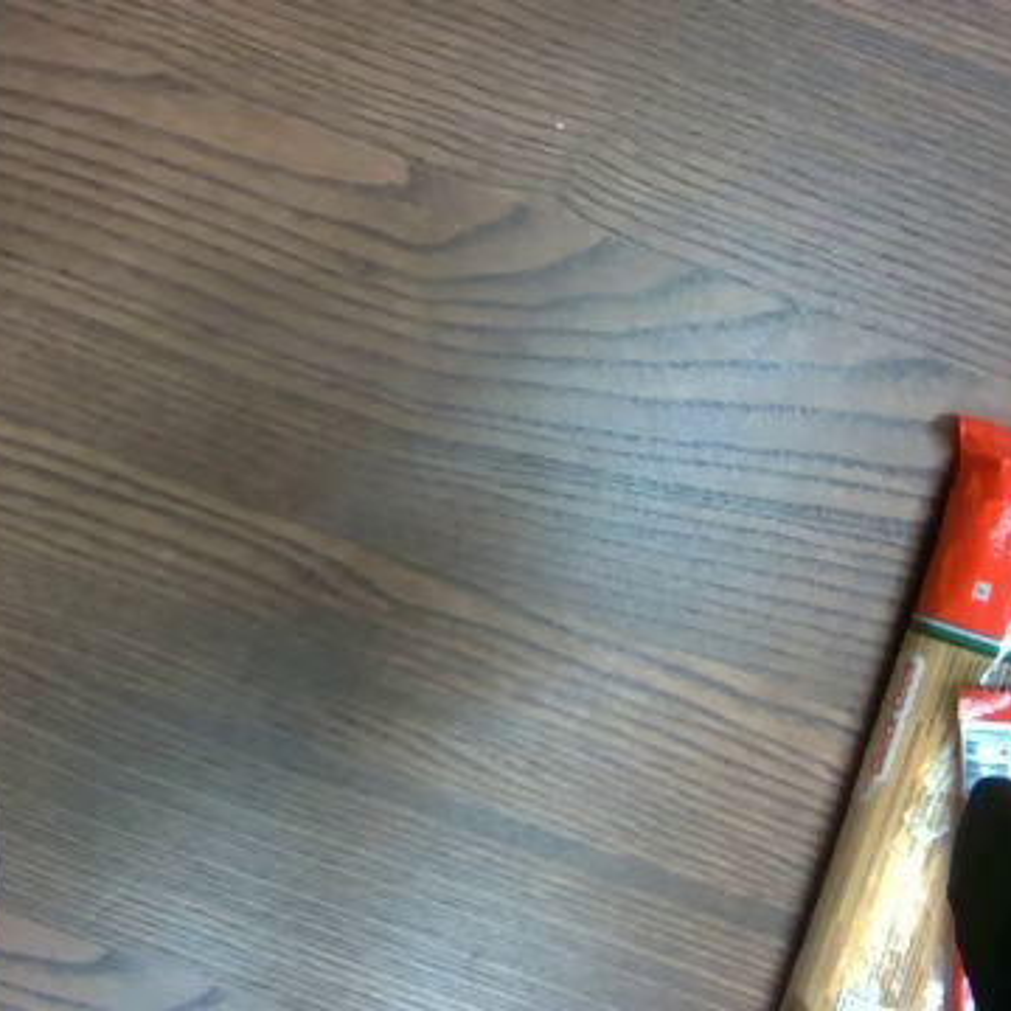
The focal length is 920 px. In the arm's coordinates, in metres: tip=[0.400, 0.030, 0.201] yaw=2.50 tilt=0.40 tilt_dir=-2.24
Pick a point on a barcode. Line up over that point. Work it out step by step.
Barcode: at (989, 739)
Going straight down, the gripper lands at: (445, 573)
Offset right in the picture ≈ 0.162 m
Offset up in the picture ≈ -0.044 m
Picture right, in the arm's axes = (cos(yaw), sin(yaw)) = (cos(2.50), sin(2.50)) = (-0.801, 0.598)
Picture up, in the arm's axes = (-sin(yaw), cos(yaw)) = (-0.598, -0.801)
Move = offset right × picture right + offset up × picture up = 0.162 × (-0.801, 0.598) + (-0.044) × (-0.598, -0.801) = (-0.103, 0.132) m
Target = tip + move = (0.400, 0.030) + (-0.103, 0.132) = (0.297, 0.162) m
Length of the move = √((-0.103)² + 0.132²) = 0.167 m
Lined up before the move (within 0.02 m)? 0.167 ≥ 0.02, so no
